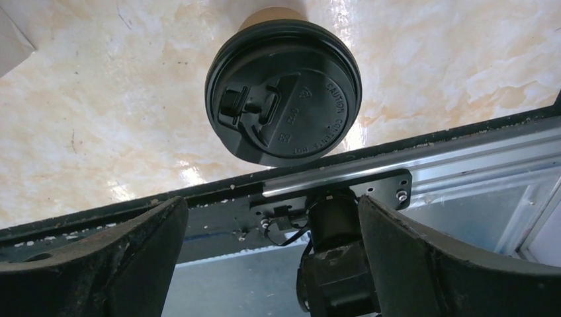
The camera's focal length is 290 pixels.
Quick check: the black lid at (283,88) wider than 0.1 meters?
No.
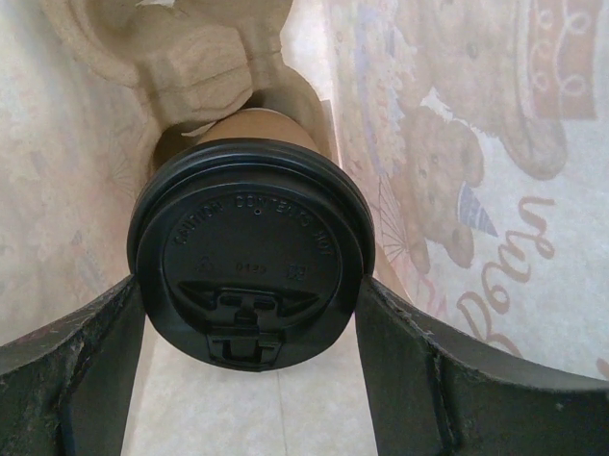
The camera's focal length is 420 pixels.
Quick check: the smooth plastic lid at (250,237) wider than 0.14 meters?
No.
